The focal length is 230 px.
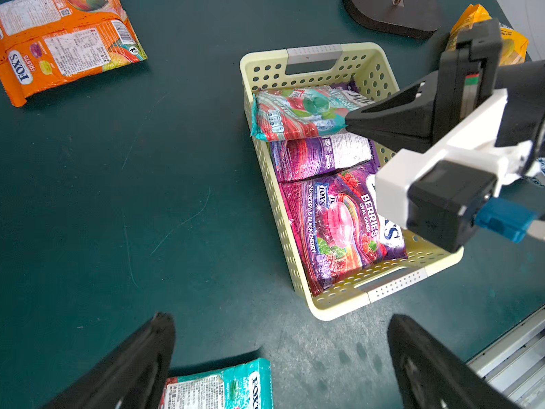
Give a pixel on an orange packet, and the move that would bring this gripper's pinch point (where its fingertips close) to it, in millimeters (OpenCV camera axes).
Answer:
(58, 46), offset (-268, -230, 191)

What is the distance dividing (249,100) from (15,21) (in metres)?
0.303

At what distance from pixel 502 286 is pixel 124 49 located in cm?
66.0

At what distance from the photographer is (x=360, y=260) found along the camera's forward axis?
10.71 inches

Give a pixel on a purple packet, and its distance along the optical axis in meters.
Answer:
[312, 160], 0.291 meters

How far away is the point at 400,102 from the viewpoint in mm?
189

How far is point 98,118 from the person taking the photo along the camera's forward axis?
0.305 m

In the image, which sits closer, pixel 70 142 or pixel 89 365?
pixel 89 365

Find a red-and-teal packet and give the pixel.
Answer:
(294, 114)

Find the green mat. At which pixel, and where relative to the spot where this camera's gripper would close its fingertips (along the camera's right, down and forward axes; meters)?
[98, 212], offset (-0.212, -0.039, 0.188)

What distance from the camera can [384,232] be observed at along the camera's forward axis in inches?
11.16

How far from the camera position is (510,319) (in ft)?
1.166

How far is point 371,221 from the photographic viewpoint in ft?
0.923

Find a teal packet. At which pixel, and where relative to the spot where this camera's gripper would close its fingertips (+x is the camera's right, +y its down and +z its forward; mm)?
(220, 386), offset (-60, 135, 158)

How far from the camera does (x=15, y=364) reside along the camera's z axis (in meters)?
0.245

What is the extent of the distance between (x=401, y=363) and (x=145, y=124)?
1.162ft

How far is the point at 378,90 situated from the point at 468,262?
0.971 ft

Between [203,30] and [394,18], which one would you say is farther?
[394,18]

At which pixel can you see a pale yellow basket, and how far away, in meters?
(312, 53), 0.290 meters

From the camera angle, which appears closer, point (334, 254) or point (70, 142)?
point (334, 254)

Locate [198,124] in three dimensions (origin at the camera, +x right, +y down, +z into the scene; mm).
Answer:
(-105, -107, 328)

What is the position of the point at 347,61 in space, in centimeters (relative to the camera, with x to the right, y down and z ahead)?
(10.8, -19.2, 32.0)

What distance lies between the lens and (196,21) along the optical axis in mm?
359
